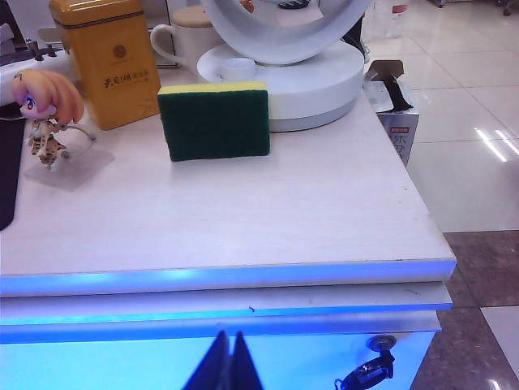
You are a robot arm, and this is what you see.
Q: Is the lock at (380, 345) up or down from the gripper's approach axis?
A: Down
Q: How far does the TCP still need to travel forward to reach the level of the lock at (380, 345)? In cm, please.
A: Roughly 12.8 cm
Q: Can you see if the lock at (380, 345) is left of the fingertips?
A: No
